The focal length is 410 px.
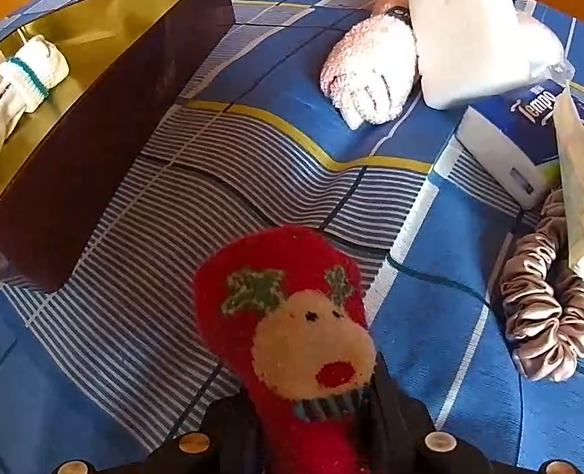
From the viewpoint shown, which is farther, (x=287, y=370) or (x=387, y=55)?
(x=387, y=55)

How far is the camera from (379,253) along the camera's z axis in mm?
144

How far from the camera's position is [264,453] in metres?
0.088

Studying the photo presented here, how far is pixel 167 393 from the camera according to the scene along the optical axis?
0.416 feet

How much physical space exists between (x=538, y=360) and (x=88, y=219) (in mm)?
188

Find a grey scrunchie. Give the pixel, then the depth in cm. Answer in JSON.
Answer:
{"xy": [549, 312], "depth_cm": 10.8}

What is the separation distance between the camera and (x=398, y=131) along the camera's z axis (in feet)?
0.618

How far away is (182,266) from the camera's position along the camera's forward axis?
0.156 m

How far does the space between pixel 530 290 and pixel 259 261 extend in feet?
0.287

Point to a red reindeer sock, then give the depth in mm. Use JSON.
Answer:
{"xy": [297, 324], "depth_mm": 91}

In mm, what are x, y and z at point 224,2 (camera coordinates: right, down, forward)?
(-54, -180, 272)

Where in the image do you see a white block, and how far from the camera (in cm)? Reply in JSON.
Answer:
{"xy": [463, 15], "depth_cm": 15.6}

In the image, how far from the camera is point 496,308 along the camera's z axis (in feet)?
0.415

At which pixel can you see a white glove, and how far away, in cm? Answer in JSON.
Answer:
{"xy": [20, 87], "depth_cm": 24.1}

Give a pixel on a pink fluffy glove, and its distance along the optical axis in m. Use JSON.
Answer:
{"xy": [370, 74], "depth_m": 0.179}

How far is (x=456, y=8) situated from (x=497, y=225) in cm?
10.5

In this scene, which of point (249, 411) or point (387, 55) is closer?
point (249, 411)

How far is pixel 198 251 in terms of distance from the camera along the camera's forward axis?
160 millimetres

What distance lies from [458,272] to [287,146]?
0.326 feet

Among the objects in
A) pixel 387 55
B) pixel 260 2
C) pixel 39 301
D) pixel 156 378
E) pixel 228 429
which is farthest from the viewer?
pixel 260 2

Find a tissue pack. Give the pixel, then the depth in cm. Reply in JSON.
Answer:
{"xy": [515, 140], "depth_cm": 14.5}

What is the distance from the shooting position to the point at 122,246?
6.56 inches

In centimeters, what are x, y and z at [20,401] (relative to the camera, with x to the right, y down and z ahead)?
(-11.1, 6.4, 12.7)
